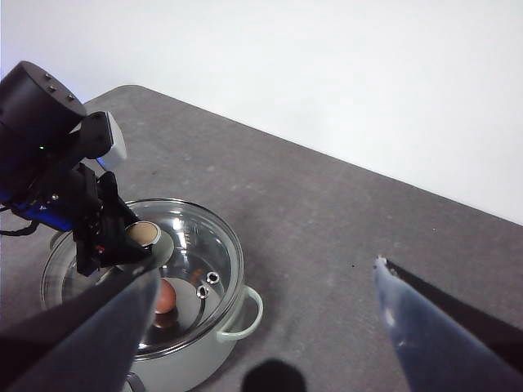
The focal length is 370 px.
**Question:** If you push the brown egg at pixel (166, 304) sideways from its right side, as seen from the camera, does it move away from the gripper or toward the gripper?
A) away from the gripper
B) toward the gripper
**Answer:** A

**Question:** If a marble started at the brown egg at pixel (166, 304) and rolled straight toward the right edge of the photo, would it cross the photo's centre line?
A) yes
B) no
**Answer:** A

